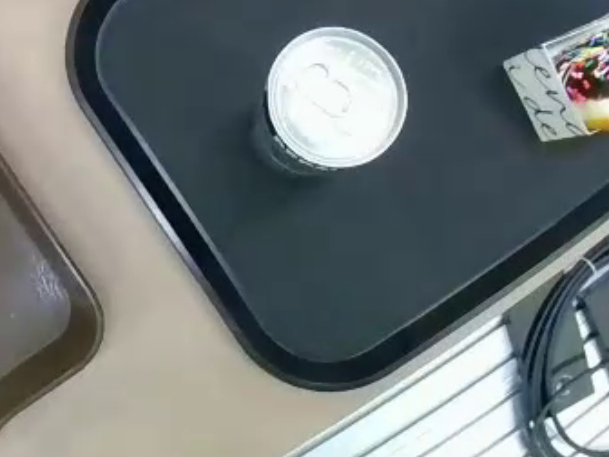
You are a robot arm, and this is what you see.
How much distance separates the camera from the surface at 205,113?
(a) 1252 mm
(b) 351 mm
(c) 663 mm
b
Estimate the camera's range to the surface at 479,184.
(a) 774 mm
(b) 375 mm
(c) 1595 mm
b
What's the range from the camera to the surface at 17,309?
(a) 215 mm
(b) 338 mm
b
